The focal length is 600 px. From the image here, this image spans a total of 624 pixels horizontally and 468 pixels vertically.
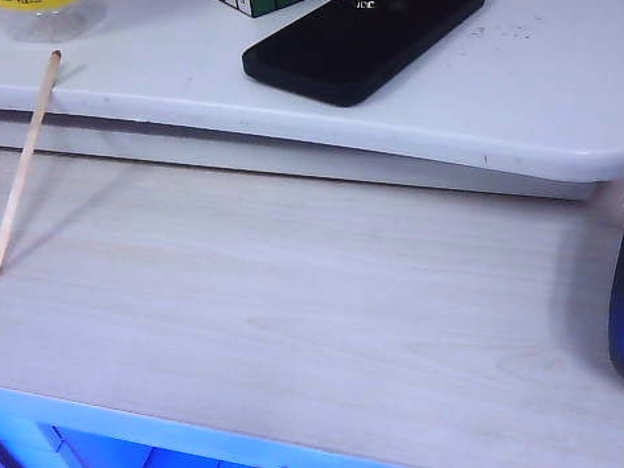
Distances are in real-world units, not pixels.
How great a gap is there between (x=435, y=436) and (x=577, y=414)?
57 mm

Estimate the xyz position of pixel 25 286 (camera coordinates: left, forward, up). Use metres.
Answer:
(0.150, 0.321, -0.027)

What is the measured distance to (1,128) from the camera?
1.304 feet

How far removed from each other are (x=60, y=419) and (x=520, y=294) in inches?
8.66

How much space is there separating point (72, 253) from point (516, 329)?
237 mm

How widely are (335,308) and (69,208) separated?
0.183 metres

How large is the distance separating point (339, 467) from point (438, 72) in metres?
0.212

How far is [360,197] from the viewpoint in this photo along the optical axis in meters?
0.348

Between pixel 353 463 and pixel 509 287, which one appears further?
pixel 509 287

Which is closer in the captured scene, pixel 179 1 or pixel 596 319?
pixel 596 319

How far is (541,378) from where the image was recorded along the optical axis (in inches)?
9.77

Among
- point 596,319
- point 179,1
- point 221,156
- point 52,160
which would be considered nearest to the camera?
point 596,319

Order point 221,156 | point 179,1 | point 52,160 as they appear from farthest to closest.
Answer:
point 179,1 > point 52,160 > point 221,156

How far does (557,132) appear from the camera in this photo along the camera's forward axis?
280 mm

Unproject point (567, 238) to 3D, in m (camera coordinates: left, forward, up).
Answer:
(-0.132, 0.308, -0.002)

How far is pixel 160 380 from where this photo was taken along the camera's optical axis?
0.879 ft

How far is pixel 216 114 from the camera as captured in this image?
13.08 inches

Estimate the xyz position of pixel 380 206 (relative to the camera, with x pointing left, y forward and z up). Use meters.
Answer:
(-0.039, 0.340, 0.015)

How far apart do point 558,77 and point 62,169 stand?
306mm

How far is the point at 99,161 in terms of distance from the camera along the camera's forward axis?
0.400 metres

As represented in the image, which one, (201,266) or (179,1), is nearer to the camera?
(201,266)

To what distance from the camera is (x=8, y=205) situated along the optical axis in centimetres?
34.3

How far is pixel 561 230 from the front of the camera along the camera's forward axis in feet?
1.025
